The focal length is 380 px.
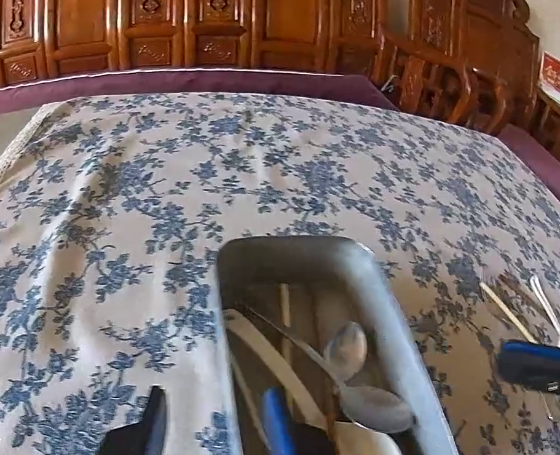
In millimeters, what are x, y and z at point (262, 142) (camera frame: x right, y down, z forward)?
(-21, -120, 523)

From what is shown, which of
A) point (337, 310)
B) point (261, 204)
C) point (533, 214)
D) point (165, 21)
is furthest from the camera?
point (165, 21)

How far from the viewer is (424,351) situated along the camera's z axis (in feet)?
0.95

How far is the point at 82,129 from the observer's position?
19.66 inches

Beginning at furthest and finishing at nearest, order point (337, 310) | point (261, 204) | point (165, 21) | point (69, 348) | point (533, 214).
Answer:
point (165, 21), point (533, 214), point (261, 204), point (337, 310), point (69, 348)

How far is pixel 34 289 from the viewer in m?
0.27

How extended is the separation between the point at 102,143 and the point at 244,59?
0.89m

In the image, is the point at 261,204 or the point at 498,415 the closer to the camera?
the point at 498,415

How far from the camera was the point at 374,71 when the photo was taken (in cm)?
129.3

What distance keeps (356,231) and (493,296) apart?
0.531ft

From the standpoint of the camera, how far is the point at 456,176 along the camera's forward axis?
0.57 meters

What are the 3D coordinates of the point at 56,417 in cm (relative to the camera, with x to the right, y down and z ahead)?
(-14.5, 12.1, 19.3)

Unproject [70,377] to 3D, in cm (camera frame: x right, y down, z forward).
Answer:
(-14.4, 10.0, 21.8)

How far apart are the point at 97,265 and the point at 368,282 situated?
230mm

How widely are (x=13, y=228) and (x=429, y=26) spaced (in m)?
1.51

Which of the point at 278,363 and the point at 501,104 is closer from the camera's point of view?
the point at 278,363

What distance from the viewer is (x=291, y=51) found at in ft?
4.07

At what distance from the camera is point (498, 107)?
864mm

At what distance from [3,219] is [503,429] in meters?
0.53

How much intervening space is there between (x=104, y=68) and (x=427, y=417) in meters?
1.34

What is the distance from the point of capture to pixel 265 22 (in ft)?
3.87

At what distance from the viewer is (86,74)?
109.3 centimetres
